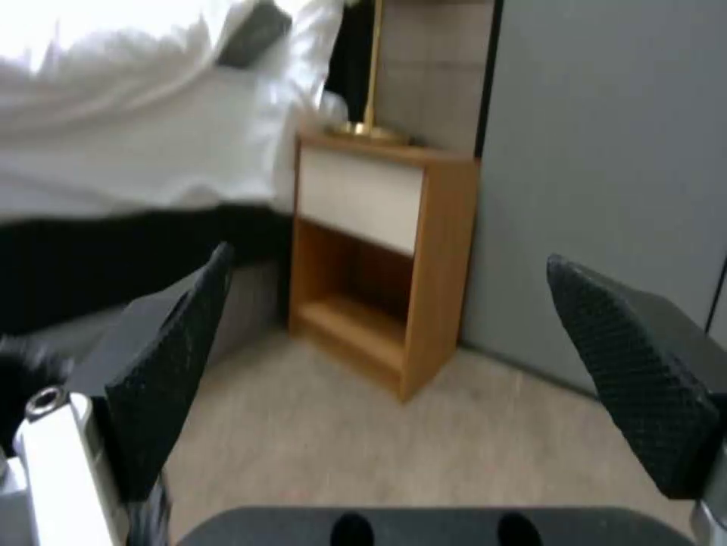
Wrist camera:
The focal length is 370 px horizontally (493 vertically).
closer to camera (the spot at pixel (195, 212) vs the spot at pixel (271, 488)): the spot at pixel (271, 488)
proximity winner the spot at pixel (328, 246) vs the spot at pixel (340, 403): the spot at pixel (340, 403)
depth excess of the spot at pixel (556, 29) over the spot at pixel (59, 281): 314 millimetres
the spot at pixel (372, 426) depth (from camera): 760 millimetres
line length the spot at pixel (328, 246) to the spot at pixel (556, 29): 722 millimetres
